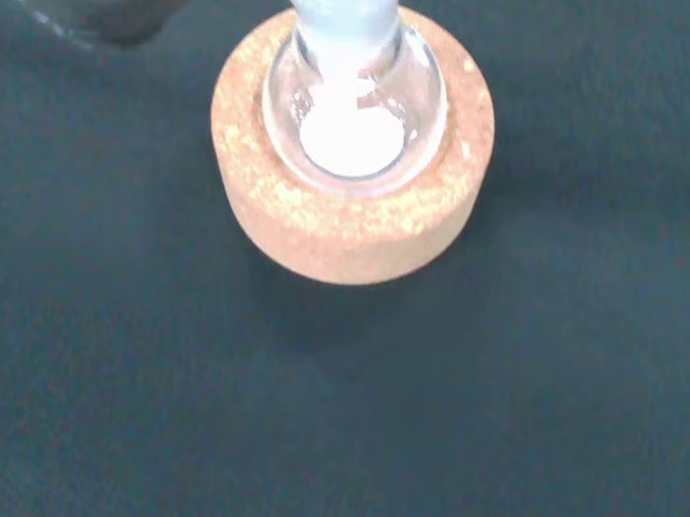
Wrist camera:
Question: Which is farther away in this picture, point (424, 500) or point (686, 174)? Reply in plain English.
Answer: In this photo, of point (424, 500) and point (686, 174), the more distant one is point (686, 174).

Question: distance camera point (548, 301)
Reply in plain English.
Answer: The estimated depth of point (548, 301) from the camera is 9.5 inches.

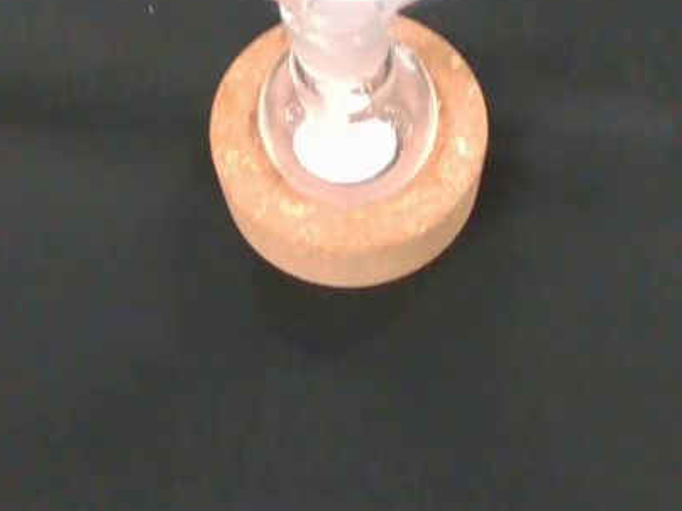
Question: distance camera the flask located at (347, 124)
Reply in plain English.
Answer: The estimated depth of the flask located at (347, 124) from the camera is 11.1 inches.

